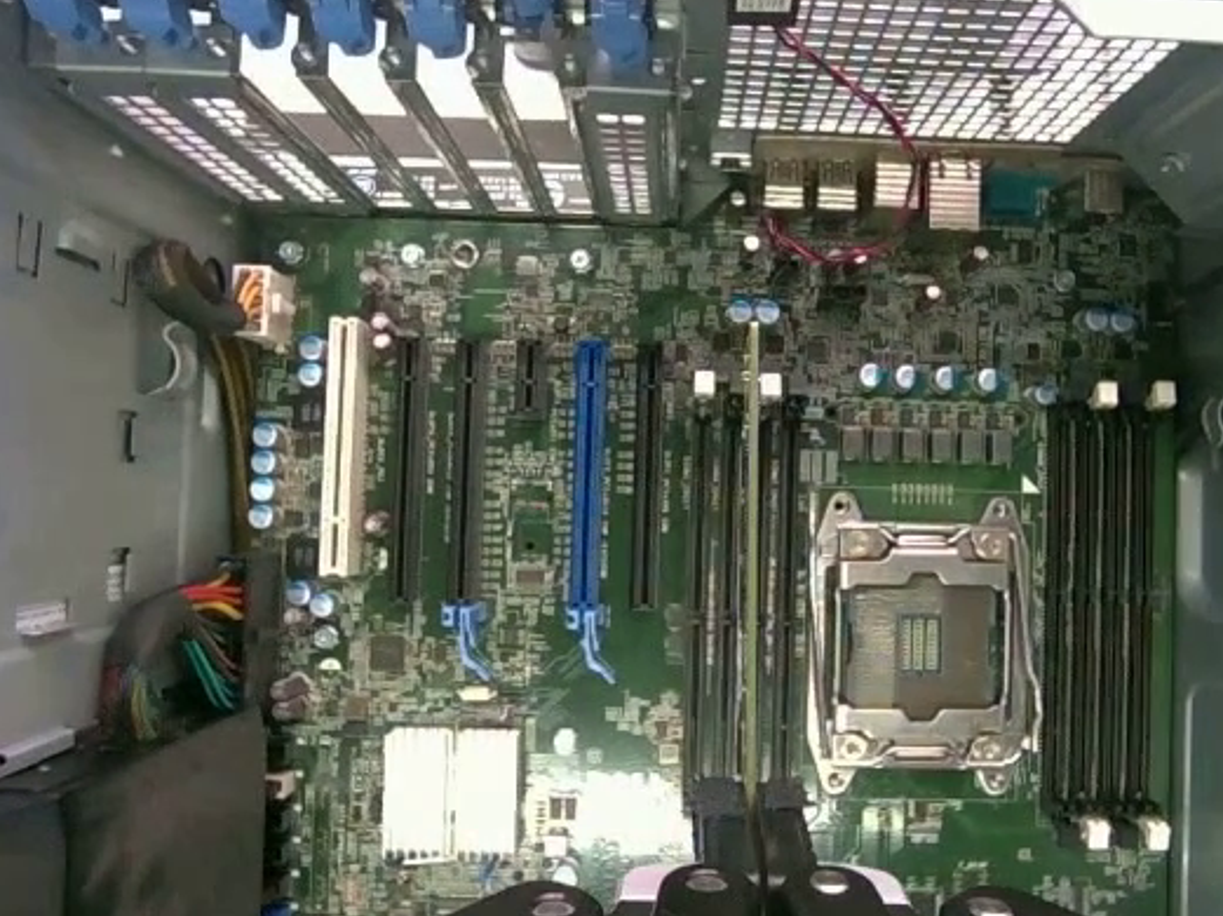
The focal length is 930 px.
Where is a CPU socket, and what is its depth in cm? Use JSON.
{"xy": [921, 647], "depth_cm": 31.8}
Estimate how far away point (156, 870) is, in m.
0.23
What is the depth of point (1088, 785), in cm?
31.8
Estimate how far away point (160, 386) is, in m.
0.27
